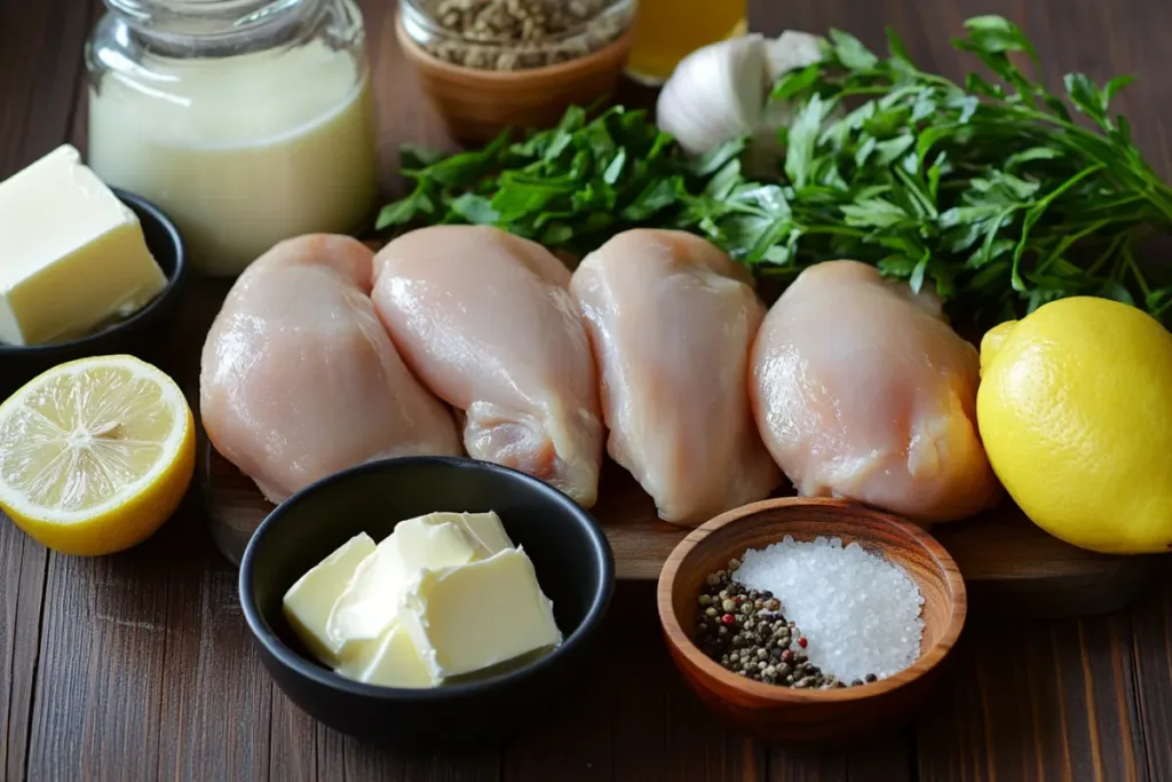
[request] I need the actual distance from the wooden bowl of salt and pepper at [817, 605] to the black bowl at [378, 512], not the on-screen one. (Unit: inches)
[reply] Estimated: 5.8 in.
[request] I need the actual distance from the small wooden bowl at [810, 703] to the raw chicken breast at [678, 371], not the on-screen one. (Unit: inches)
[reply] Estimated: 5.4 in.
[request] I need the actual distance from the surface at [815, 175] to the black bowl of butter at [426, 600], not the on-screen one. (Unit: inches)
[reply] Estimated: 10.1 in.
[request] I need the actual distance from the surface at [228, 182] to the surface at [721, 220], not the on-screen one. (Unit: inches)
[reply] Estimated: 7.6 in.
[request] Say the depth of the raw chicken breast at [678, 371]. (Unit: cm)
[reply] Roughly 71.3 cm from the viewpoint.
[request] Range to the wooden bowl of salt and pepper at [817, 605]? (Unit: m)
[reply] Estimated at 0.665 m.
